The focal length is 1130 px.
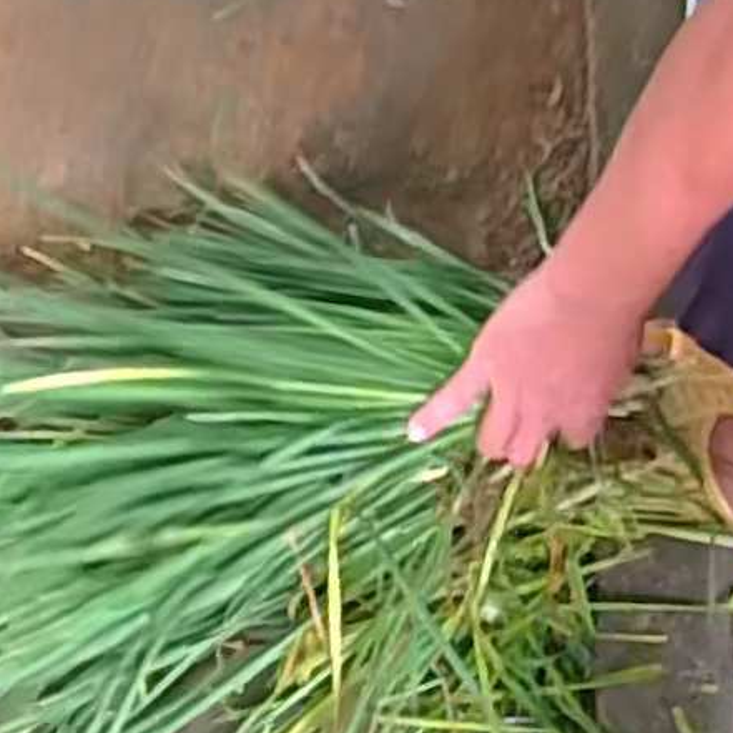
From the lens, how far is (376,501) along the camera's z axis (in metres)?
0.645

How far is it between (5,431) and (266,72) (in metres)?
0.332

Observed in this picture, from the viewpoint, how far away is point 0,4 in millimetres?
958

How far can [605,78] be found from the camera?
0.853 m

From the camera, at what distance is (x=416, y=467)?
25.18 inches

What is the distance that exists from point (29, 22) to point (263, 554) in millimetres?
514

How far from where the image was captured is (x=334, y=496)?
0.634 meters

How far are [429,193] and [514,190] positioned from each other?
0.205 feet

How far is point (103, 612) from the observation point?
0.654 meters

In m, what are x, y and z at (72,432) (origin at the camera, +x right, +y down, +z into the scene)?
(-0.183, 0.044, 0.737)

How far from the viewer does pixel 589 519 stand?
0.674 metres

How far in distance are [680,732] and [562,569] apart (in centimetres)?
12.0

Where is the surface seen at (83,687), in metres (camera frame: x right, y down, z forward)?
(-0.165, 0.190, 0.673)

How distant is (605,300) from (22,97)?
0.562 m

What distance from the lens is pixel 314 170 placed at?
0.855 metres

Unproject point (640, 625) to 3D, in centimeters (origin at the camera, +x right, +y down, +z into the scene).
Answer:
(16.7, 15.8, 66.4)

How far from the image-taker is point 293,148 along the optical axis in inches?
33.74

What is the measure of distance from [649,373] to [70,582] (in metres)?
0.349
